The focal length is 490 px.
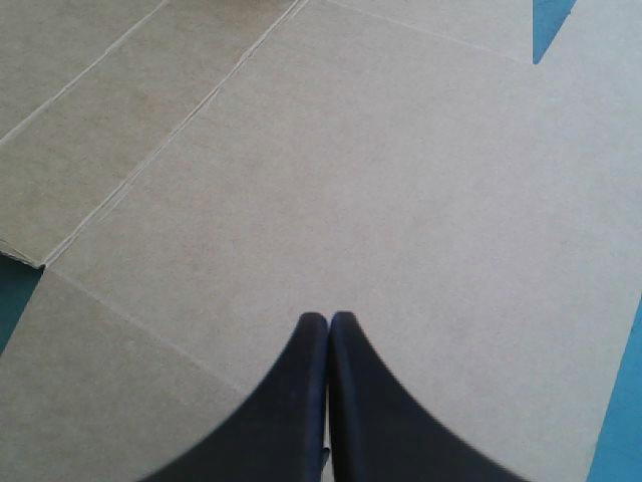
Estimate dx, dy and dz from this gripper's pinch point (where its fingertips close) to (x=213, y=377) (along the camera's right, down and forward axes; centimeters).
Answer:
(-5.3, 4.5, 11.9)

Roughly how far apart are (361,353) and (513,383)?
6.83 inches

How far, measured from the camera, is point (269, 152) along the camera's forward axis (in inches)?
12.36

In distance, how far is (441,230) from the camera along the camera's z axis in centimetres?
28.2

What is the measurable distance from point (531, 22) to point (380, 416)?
0.373 metres

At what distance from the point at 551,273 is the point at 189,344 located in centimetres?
19.3

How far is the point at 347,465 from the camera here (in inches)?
2.54

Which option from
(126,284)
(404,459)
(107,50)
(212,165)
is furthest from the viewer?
(107,50)

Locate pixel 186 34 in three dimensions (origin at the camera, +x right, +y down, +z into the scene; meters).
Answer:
(-0.100, -0.137, 0.374)

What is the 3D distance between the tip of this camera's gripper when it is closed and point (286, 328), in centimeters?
13.4

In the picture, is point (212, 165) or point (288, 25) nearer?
point (212, 165)

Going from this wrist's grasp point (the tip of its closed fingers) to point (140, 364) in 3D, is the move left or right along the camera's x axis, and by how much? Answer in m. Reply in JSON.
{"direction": "left", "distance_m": 0.089}

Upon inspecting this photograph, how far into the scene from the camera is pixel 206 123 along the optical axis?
32.8cm

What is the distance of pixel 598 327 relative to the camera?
251 millimetres

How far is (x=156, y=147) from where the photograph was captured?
1.041 feet

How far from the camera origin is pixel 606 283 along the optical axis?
0.864 ft

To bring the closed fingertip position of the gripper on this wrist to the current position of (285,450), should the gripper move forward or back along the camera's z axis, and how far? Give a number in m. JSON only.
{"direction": "back", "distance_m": 0.056}

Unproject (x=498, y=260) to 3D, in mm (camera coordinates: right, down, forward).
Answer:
(97, 23, 272)

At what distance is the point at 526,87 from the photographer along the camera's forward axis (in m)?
0.337

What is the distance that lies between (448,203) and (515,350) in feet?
0.293

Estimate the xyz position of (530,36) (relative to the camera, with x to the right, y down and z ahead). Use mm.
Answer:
(152, -131, 362)

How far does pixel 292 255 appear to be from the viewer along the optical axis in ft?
0.903

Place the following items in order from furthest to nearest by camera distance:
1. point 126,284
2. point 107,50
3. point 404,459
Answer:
point 107,50, point 126,284, point 404,459

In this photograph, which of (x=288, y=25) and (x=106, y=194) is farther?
(x=288, y=25)

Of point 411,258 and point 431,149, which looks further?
point 431,149

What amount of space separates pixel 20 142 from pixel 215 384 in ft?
0.682

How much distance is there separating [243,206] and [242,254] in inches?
1.27
